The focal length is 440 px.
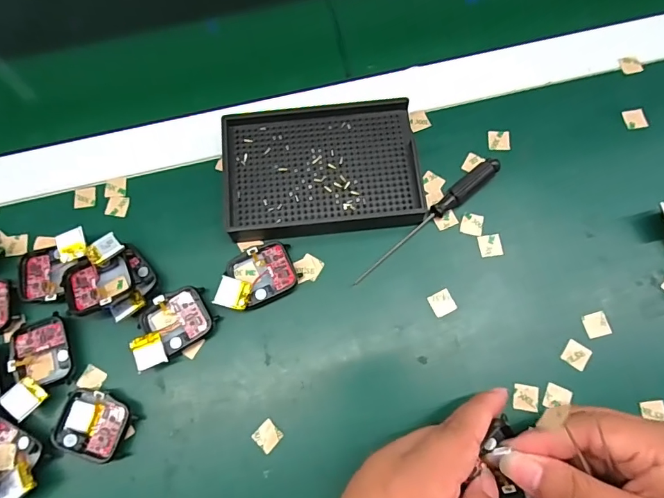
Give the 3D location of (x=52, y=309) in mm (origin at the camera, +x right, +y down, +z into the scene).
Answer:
(-190, 41, 301)

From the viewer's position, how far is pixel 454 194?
12.23 inches

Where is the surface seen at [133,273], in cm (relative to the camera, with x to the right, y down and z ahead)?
(-13.4, 1.7, 29.7)

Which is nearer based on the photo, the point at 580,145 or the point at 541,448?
the point at 541,448

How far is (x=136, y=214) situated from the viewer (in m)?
0.329

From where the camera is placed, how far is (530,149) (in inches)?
13.01

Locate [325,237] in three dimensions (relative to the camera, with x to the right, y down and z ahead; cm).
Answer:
(-0.5, -0.9, 32.0)

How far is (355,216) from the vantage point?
1.008 ft

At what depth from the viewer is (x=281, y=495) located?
0.270 meters

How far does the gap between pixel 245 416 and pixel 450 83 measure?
0.292 m

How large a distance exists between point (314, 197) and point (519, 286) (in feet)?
0.504

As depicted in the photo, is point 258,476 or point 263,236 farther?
point 263,236

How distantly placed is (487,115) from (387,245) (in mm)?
130

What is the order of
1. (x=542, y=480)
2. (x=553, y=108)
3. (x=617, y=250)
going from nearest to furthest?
(x=542, y=480) < (x=617, y=250) < (x=553, y=108)

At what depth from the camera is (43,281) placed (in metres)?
0.304

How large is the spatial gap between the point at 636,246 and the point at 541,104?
0.126m

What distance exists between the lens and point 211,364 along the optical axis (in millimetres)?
293

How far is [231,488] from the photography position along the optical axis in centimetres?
27.2

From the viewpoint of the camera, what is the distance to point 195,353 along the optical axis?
29.5 centimetres

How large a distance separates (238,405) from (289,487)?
58 mm

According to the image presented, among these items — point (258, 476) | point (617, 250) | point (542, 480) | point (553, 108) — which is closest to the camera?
point (542, 480)

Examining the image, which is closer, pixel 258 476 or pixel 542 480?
pixel 542 480

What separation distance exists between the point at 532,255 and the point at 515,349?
6.6cm
